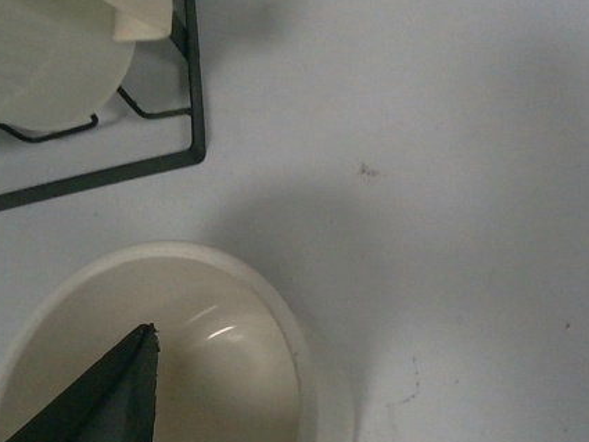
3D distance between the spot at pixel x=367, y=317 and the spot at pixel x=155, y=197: 4.7 inches
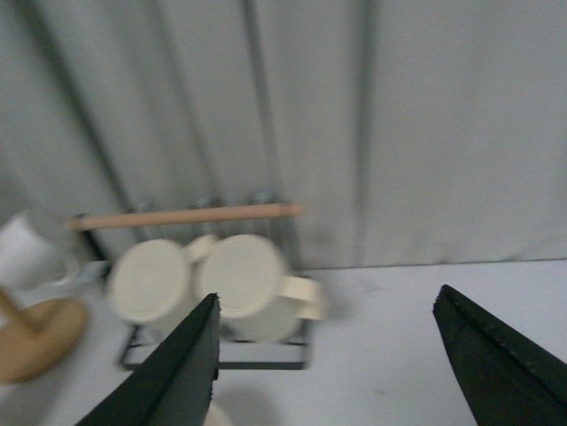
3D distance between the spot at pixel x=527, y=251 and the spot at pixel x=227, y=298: 15.4 inches
